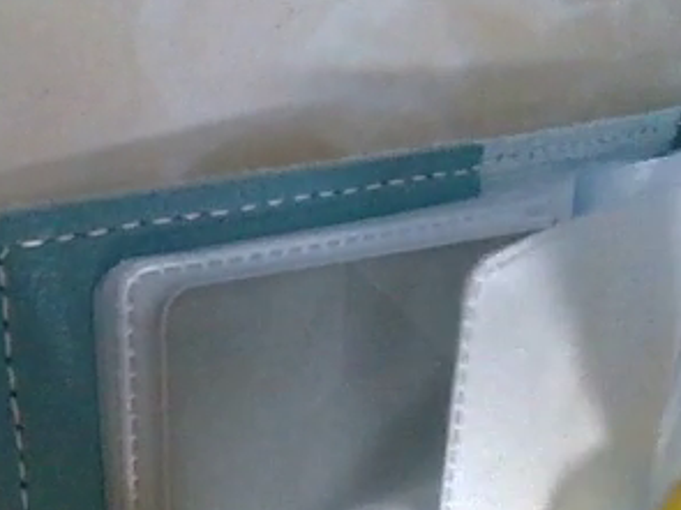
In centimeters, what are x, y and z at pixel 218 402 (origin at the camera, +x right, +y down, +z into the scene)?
(-1.2, 1.4, 8.5)

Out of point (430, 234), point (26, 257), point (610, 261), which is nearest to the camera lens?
point (26, 257)

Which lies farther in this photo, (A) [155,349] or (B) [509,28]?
(B) [509,28]

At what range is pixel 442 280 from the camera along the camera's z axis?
105 mm

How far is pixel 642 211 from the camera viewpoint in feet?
0.436

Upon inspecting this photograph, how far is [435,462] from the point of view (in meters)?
0.110

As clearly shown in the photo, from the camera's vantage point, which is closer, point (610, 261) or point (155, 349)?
point (155, 349)

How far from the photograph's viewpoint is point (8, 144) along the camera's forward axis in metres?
0.072

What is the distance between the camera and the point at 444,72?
112 mm

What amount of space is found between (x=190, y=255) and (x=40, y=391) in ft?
0.059

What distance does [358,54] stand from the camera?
101mm

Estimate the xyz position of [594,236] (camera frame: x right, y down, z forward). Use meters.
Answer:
(0.032, -0.002, 0.124)

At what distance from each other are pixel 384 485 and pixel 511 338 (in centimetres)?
2.5

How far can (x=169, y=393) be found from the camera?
81mm

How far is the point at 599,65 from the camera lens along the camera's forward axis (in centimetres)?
13.6

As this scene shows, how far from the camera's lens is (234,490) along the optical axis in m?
0.088

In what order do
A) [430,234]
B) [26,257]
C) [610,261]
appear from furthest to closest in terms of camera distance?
[610,261], [430,234], [26,257]

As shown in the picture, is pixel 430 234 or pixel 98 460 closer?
pixel 98 460

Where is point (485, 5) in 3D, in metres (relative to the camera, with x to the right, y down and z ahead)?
(0.016, -0.029, 0.115)

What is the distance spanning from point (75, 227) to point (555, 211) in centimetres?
6.5

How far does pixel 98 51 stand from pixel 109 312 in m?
0.022

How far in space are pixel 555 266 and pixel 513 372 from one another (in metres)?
0.014
